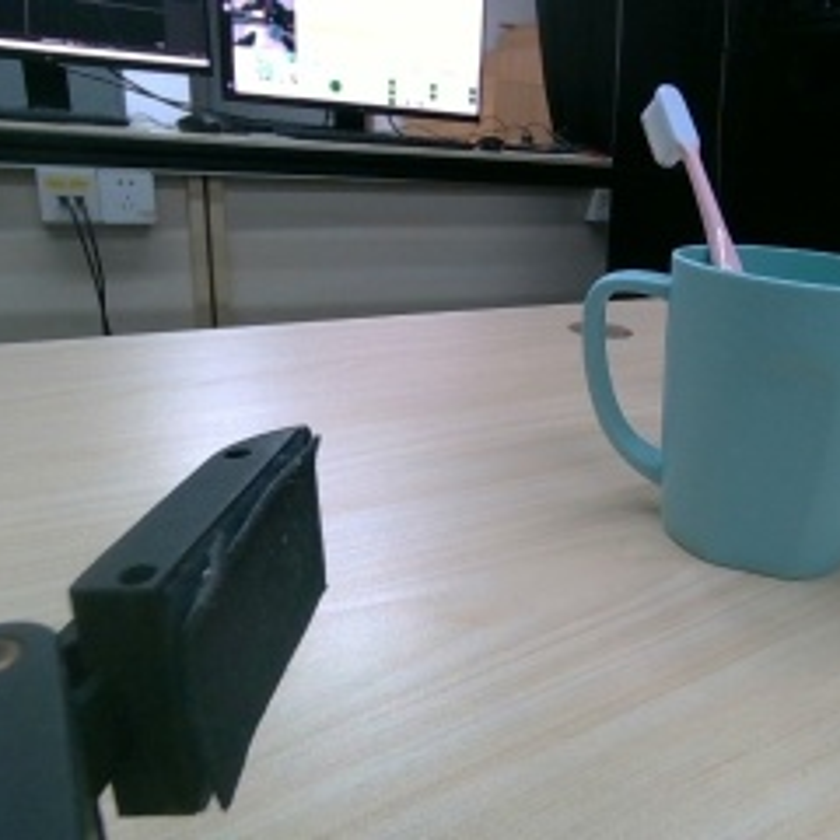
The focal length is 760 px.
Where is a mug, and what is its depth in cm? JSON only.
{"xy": [775, 411], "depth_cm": 23.3}
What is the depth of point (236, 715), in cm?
7.3
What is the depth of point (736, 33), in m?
1.389
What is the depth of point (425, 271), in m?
1.651
